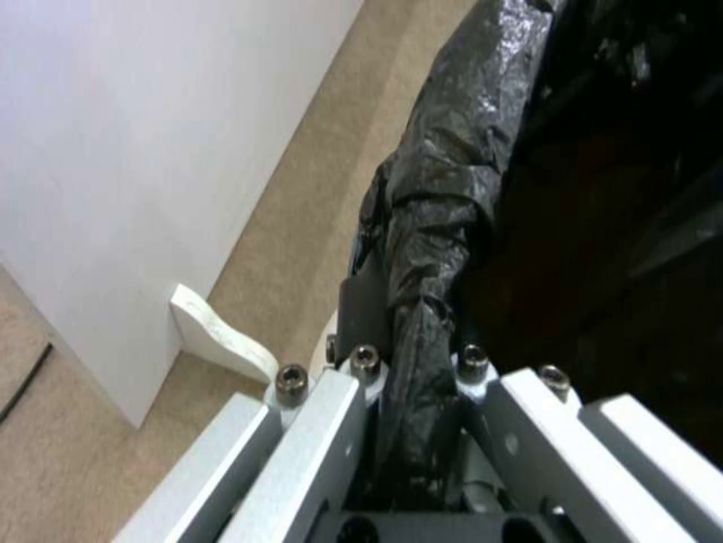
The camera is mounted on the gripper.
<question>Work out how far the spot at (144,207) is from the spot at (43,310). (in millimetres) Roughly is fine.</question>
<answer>114 millimetres.</answer>
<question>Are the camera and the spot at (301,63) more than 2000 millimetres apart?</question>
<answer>No.</answer>
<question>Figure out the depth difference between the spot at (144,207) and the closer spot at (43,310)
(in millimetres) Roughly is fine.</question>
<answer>84 millimetres.</answer>
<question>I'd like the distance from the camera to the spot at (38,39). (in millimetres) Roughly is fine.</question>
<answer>231 millimetres.</answer>
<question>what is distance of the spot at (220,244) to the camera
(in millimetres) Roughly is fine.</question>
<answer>558 millimetres.</answer>
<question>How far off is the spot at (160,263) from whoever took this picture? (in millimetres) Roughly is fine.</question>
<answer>422 millimetres.</answer>
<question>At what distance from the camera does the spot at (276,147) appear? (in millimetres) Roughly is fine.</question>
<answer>680 millimetres.</answer>
